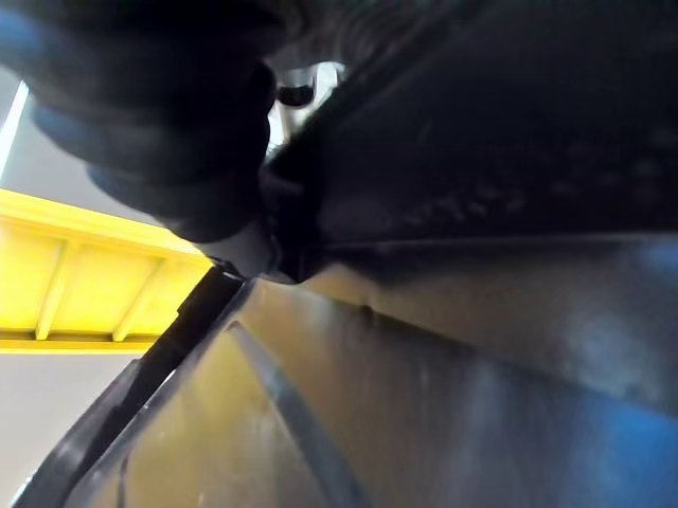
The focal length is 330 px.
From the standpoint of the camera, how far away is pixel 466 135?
0.063 meters

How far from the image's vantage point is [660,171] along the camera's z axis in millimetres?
49

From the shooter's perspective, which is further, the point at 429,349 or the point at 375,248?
the point at 375,248

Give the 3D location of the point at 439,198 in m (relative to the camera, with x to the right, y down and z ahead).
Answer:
(0.025, -0.016, 0.073)

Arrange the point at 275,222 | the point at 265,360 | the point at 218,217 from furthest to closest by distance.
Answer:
the point at 265,360, the point at 275,222, the point at 218,217

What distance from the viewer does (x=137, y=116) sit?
0.063 m

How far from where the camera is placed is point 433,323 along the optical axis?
0.242ft

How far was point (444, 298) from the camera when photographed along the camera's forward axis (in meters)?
0.074

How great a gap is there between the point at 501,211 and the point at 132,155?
77 mm

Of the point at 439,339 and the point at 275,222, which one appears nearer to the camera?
the point at 439,339

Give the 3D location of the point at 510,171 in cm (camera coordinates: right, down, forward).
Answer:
(3.4, -1.8, 6.1)

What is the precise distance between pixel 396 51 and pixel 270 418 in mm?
120

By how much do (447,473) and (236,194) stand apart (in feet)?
0.262

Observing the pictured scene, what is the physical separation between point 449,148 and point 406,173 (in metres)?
0.011

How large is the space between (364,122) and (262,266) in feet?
0.190

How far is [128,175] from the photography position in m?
0.078

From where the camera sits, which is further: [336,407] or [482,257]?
[336,407]

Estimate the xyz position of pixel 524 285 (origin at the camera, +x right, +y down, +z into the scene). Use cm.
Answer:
(3.8, 0.3, 6.3)

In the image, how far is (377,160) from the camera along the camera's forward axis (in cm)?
7.8

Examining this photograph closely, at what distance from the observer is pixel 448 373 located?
0.067 meters

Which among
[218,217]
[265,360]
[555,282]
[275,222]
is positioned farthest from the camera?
[265,360]

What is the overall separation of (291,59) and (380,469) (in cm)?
11.1

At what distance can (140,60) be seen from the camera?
53mm
